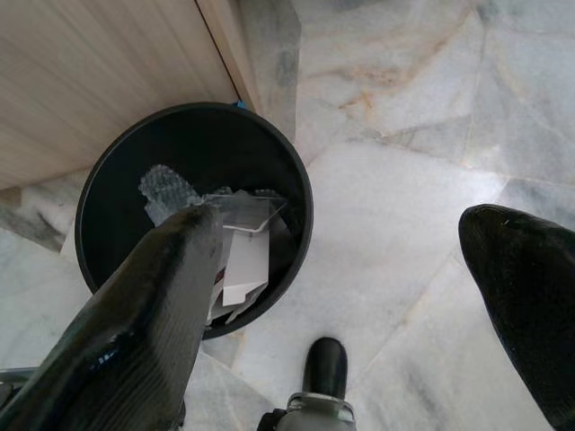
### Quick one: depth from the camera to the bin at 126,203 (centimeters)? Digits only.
52.0

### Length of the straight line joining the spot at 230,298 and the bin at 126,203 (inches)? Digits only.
8.3

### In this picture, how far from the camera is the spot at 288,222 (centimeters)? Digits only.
59.7

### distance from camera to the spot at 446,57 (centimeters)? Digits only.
75.0

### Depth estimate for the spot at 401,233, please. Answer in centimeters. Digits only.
68.7

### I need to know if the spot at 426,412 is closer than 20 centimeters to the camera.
No.

